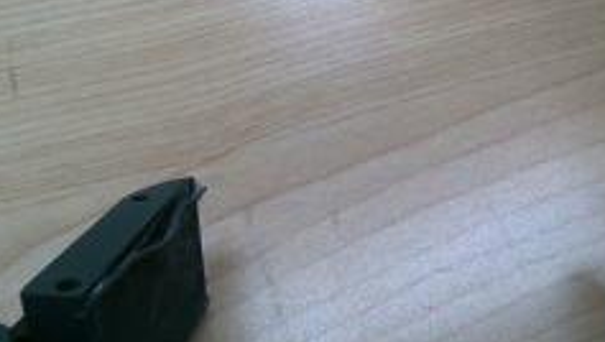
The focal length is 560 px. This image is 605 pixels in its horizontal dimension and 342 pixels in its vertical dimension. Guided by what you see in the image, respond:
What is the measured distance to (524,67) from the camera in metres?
0.125

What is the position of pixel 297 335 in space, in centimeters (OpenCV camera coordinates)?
(-0.1, 3.0, 9.9)

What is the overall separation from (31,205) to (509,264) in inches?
3.78

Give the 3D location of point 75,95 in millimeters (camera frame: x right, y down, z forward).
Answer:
(-50, -17, 131)

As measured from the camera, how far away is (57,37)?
139mm

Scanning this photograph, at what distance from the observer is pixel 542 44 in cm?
12.8

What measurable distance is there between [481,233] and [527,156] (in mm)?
21

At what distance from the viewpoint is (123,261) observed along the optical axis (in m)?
0.069

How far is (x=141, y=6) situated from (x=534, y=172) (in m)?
0.101

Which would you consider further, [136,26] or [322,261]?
[136,26]

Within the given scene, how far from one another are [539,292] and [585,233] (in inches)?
0.64

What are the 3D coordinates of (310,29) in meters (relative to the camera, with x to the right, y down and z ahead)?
(0.002, -0.034, 0.135)

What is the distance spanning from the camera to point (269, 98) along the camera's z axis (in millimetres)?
126

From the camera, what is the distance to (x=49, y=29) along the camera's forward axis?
14.1cm

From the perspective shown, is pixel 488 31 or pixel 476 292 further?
pixel 488 31

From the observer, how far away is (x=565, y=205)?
0.107 metres

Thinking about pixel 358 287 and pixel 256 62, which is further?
pixel 256 62

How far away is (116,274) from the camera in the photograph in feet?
0.219

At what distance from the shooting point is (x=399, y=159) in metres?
0.116

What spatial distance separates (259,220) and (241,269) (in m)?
0.011
